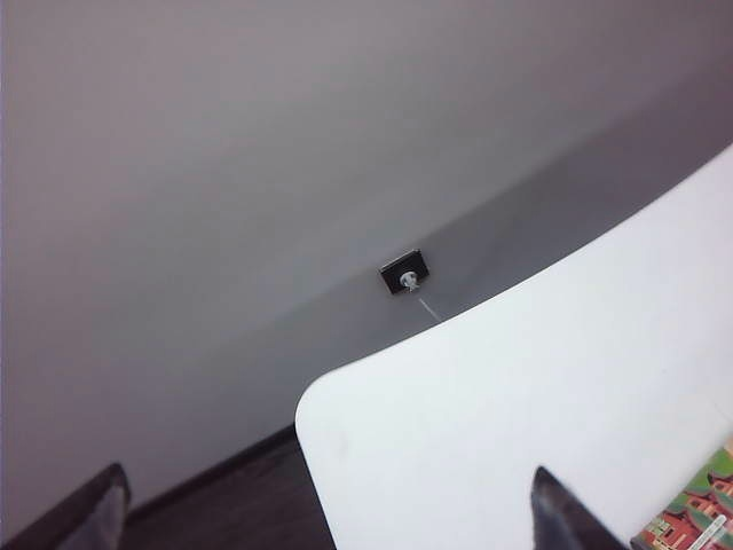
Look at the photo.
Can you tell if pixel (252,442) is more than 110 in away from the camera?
no
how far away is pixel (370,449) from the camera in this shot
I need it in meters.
It's roughly 0.505 m from the lens.
